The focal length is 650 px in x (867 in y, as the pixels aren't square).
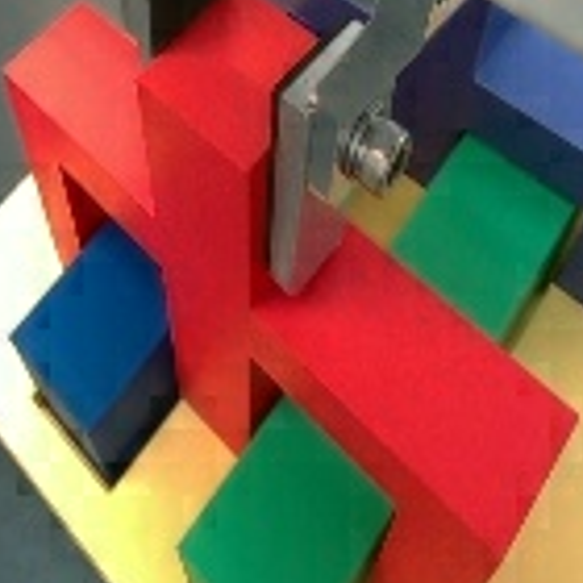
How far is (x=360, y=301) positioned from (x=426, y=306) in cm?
1.5

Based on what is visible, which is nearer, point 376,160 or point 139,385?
point 376,160

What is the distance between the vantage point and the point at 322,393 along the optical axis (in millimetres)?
147

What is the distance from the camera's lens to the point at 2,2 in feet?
1.22

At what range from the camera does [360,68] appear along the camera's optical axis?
0.12m

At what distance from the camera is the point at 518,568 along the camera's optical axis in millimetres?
189

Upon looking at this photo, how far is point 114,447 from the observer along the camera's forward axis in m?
0.19

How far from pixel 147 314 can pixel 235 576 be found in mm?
63

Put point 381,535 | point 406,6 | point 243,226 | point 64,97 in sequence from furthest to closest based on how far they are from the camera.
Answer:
1. point 64,97
2. point 381,535
3. point 243,226
4. point 406,6

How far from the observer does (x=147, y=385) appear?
188mm

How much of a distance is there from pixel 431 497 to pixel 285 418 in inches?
1.91

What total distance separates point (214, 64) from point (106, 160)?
4.8 cm

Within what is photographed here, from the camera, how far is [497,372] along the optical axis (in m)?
0.15

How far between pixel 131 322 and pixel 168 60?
2.74 inches

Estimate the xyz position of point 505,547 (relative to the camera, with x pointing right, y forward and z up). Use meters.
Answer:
(0.041, 0.132, -0.038)

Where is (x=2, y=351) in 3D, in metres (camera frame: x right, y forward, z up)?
(-0.100, 0.214, -0.016)

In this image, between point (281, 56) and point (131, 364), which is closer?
point (281, 56)

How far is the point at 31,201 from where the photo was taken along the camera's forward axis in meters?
0.24

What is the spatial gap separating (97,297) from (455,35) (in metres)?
0.12

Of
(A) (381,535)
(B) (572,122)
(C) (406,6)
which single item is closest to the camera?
(C) (406,6)

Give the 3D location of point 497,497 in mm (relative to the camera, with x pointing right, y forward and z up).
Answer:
(41, 136, -31)

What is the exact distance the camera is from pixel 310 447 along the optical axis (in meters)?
0.17

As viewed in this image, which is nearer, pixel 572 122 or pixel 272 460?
pixel 272 460
